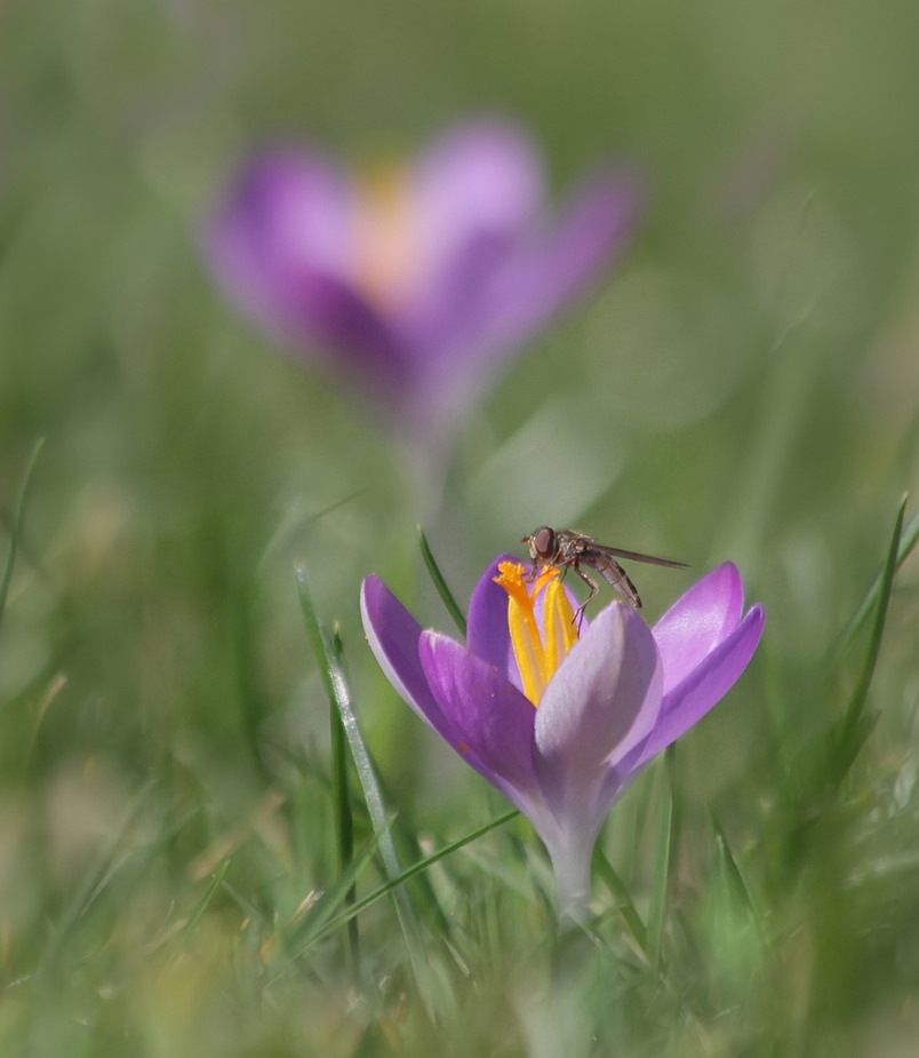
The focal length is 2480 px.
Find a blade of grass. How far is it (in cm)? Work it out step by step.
Pixel: (364, 776)
Endpoints: (298, 563), (432, 1016)
Size in pixels = √((432 - 298)² + (1016 - 563)²) = 472 px
Physical size ≈ 2.8 cm
Distance from the camera = focal length × physical size / size in pixels = 2480 × 2.8 / 472 = 14.7 cm
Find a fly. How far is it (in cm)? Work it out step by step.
Pixel: (590, 559)
Endpoints: (520, 540), (684, 569)
Size in pixels = √((684 - 520)² + (569 - 540)²) = 167 px
Physical size ≈ 1.1 cm
Distance from the camera = focal length × physical size / size in pixels = 2480 × 1.1 / 167 = 16.3 cm
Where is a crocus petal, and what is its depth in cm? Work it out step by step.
Pixel: (298, 260)
Endpoints: (246, 168), (381, 383)
Size in pixels = √((381 - 246)² + (383 - 168)²) = 254 px
Physical size ≈ 2.1 cm
Distance from the camera = focal length × physical size / size in pixels = 2480 × 2.1 / 254 = 20.5 cm
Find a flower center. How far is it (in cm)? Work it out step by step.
Pixel: (384, 236)
Endpoints: (383, 164), (385, 309)
Size in pixels = √((385 - 383)² + (309 - 164)²) = 145 px
Physical size ≈ 1.3 cm
Distance from the camera = focal length × physical size / size in pixels = 2480 × 1.3 / 145 = 22.2 cm
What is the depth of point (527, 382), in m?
0.26
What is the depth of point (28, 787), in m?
0.17
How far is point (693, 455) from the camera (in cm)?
22.9
